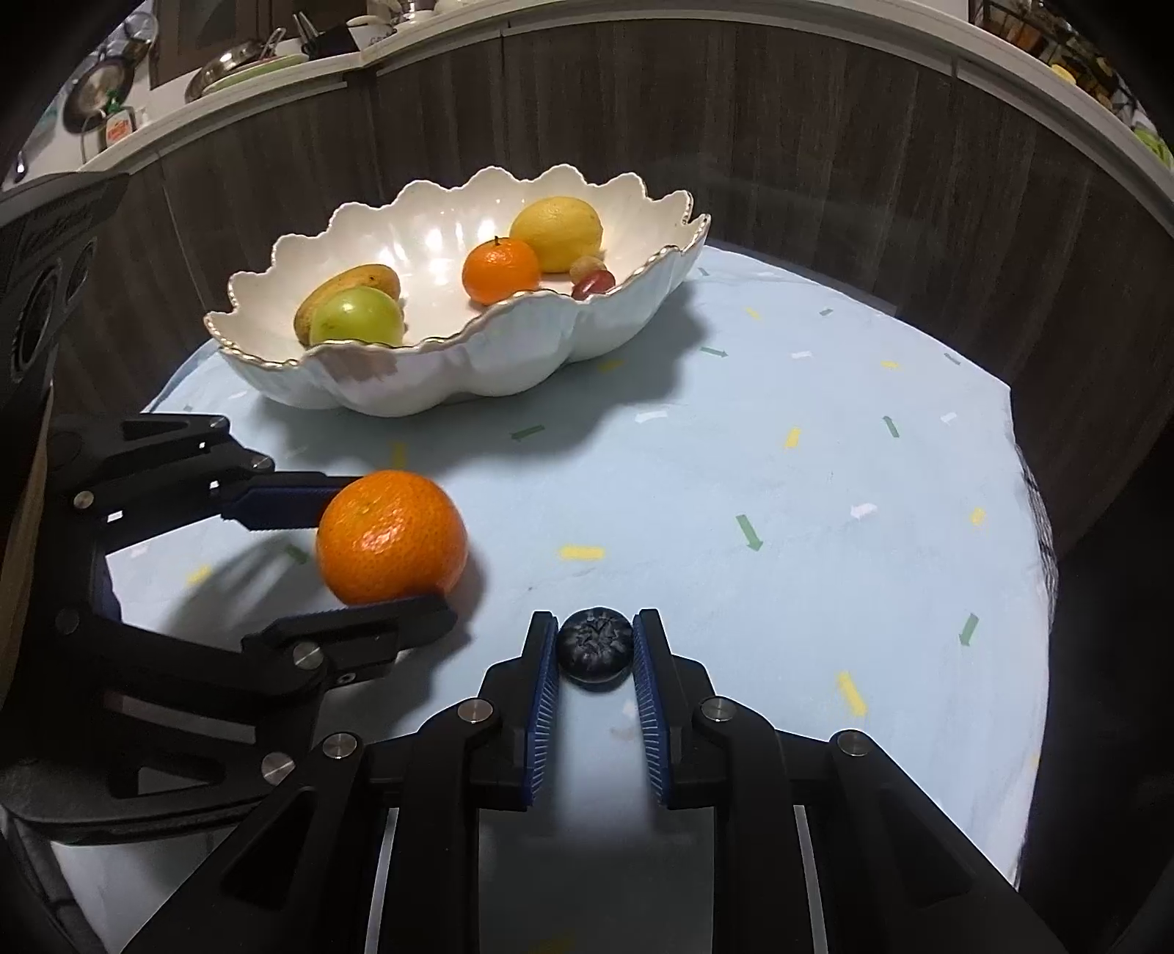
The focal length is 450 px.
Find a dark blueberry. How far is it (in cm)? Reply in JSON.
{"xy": [594, 646], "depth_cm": 11.3}
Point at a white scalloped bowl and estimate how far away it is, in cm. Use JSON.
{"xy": [513, 360], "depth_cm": 15.0}
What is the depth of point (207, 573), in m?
0.14
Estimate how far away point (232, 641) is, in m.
0.12
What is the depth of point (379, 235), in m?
0.28
